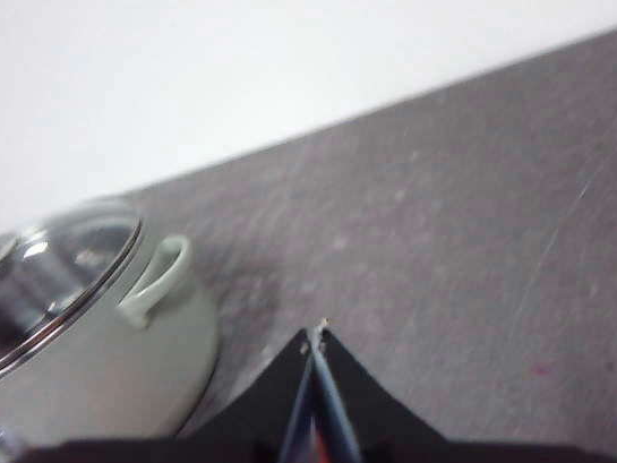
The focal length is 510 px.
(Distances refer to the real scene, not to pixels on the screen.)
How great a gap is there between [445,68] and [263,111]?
0.919ft

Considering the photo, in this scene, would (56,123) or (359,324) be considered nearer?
(359,324)

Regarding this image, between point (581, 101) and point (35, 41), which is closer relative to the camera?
point (581, 101)

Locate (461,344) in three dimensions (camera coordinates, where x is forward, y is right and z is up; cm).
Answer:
(34.4, 10.4, -7.7)

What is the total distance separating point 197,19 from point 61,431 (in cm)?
60.2

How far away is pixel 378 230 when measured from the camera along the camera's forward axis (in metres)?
0.499

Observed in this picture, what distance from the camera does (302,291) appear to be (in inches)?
18.48

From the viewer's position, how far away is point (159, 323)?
1.159 feet

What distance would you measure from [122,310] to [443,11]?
57.7 cm

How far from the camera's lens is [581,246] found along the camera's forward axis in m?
0.372

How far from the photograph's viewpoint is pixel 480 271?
1.292 ft

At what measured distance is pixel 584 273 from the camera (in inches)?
13.82

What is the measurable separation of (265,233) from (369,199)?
126 millimetres

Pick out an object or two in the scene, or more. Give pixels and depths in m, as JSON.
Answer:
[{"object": "pot", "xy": [90, 358], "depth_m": 0.316}]

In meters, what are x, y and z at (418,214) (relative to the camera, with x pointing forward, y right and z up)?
(0.493, 0.106, 0.016)

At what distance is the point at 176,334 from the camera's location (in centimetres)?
36.5

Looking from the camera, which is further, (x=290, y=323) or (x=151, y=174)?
(x=151, y=174)

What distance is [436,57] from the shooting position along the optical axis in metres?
0.722
